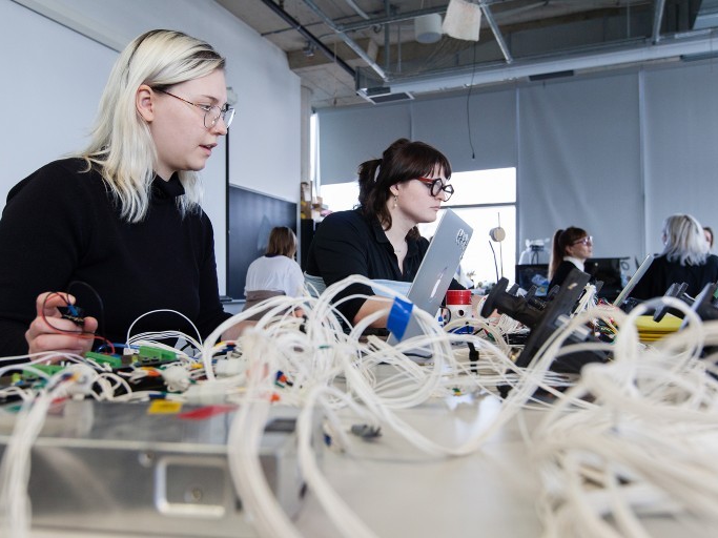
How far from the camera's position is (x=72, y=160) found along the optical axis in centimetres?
105

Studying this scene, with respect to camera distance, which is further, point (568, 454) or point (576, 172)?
point (576, 172)

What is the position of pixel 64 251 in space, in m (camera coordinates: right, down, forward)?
(-0.52, -0.03, 0.96)

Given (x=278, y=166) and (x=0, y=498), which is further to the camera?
(x=278, y=166)

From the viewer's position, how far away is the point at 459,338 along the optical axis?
24.6 inches

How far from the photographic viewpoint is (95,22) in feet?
10.7

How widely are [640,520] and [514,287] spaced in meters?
1.56

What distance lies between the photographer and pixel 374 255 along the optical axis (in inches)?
71.3

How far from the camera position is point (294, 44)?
5.37 meters

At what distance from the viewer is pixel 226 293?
4.54 metres

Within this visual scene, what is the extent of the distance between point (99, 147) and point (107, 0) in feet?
9.24

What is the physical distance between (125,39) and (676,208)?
16.2 ft

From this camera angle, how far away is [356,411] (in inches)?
18.9

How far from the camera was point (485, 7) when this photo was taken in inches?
147

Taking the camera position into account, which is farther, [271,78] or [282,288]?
[271,78]

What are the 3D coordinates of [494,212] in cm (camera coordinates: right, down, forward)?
(145, -60, 596)

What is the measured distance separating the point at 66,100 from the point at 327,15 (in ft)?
8.35

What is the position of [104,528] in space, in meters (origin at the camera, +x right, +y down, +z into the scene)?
(-0.15, 0.15, 0.31)

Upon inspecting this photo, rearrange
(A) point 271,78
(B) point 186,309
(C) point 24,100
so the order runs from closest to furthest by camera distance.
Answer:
1. (B) point 186,309
2. (C) point 24,100
3. (A) point 271,78

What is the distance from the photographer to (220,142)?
444 centimetres

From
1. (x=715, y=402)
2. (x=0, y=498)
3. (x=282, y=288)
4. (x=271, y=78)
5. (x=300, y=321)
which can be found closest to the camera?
(x=0, y=498)

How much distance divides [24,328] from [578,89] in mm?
5849

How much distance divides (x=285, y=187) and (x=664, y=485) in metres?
5.53
